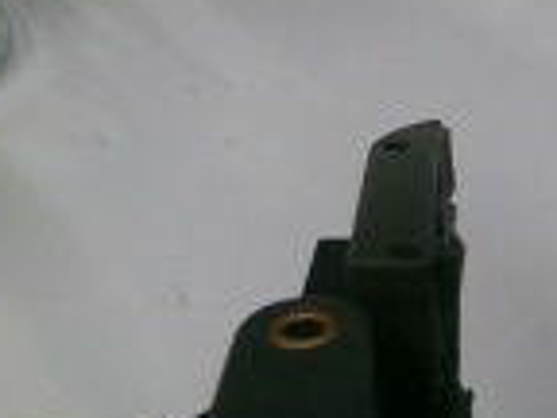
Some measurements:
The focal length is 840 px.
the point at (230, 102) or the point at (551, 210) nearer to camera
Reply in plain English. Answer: Closer: the point at (551, 210)
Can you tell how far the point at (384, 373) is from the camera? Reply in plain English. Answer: 3.0 in from the camera.
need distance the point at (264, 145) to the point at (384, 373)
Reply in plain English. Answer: Close to 6.2 in.
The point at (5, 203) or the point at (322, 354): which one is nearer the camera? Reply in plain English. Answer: I'd say the point at (322, 354).
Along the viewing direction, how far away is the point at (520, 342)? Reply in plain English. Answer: 7.5 in, roughly.
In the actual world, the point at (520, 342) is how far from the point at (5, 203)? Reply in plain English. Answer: They're about 5.3 in apart.
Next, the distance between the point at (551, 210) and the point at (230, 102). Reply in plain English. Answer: Just about 3.7 in.
